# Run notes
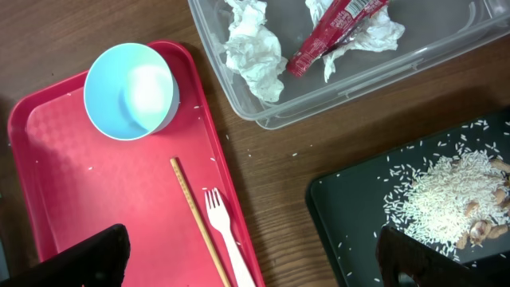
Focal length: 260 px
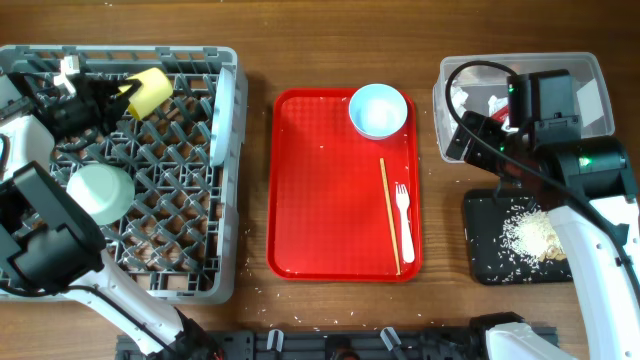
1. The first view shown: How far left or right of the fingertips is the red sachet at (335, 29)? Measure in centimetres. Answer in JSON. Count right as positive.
{"right_cm": 9.2}
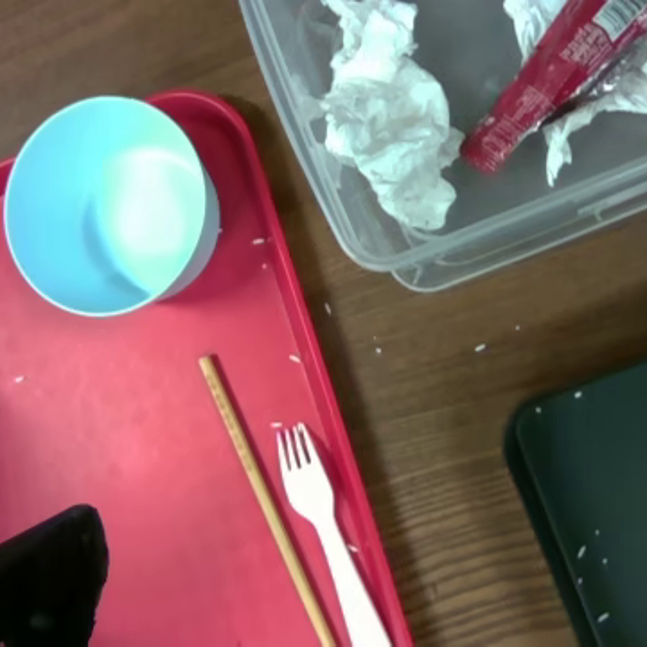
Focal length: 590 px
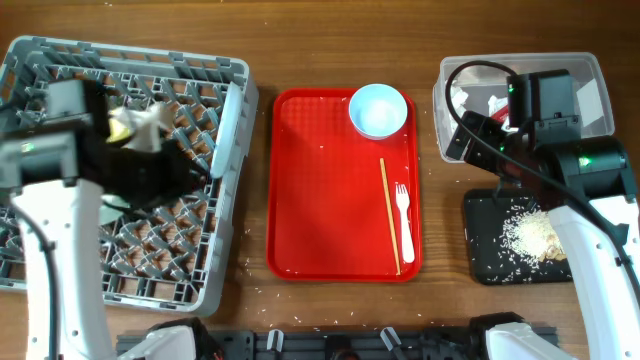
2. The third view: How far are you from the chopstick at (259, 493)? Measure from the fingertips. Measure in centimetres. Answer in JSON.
{"estimate_cm": 26.2}
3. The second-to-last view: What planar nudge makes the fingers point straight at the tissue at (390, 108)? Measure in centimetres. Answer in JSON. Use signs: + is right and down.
{"right_cm": 0.1, "down_cm": -4.6}
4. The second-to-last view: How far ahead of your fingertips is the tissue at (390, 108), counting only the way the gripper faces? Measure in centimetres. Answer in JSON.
{"estimate_cm": 24.4}
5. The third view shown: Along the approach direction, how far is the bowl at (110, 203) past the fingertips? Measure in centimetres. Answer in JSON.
{"estimate_cm": 28.3}
